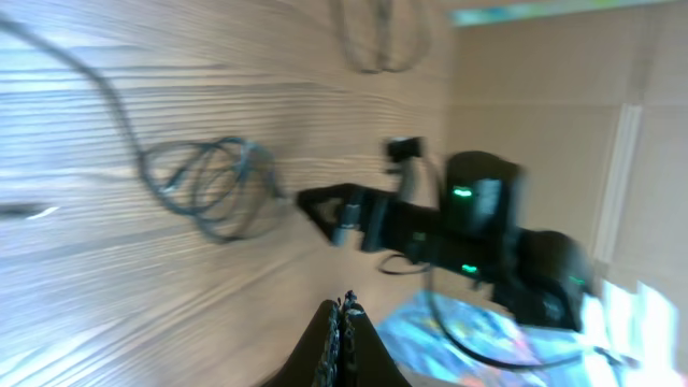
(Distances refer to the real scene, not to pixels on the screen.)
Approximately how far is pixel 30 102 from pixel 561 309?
0.475 m

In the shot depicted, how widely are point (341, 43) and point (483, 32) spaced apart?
56.7 cm

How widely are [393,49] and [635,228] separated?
698mm

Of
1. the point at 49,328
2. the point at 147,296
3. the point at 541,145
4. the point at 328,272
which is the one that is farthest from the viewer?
the point at 541,145

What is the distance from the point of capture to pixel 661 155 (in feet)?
2.530

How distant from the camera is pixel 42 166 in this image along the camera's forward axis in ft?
0.977

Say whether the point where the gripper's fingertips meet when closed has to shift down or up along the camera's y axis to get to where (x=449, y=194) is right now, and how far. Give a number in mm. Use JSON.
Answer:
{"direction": "up", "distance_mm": 34}

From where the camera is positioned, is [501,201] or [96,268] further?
[96,268]

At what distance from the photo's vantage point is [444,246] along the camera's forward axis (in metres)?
0.345

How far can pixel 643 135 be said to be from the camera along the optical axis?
786mm

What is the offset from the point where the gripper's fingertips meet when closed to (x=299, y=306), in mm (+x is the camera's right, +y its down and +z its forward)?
(-80, 165, 519)

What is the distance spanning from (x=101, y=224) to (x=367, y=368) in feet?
1.222

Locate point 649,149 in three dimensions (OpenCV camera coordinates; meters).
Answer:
(0.689, -0.100, 0.781)

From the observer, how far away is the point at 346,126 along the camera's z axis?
2.112 ft

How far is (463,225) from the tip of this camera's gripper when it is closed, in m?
0.250

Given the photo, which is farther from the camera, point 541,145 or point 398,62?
point 541,145

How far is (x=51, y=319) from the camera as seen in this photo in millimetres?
320

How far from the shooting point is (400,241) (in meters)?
0.367

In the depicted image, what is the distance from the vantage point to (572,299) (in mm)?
288

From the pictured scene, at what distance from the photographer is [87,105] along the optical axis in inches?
12.49

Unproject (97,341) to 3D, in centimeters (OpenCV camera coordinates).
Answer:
(-25.5, 15.2, 35.6)

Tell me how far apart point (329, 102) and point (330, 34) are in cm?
10.8

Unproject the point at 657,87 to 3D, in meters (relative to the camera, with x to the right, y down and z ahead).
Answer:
(0.690, -0.235, 0.765)

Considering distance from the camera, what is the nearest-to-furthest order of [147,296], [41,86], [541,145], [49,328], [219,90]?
[41,86], [49,328], [147,296], [219,90], [541,145]

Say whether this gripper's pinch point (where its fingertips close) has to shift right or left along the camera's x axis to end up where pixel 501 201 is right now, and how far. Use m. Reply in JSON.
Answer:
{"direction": "right", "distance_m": 0.135}

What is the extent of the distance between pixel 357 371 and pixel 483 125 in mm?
1028

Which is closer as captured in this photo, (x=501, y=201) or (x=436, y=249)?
(x=501, y=201)
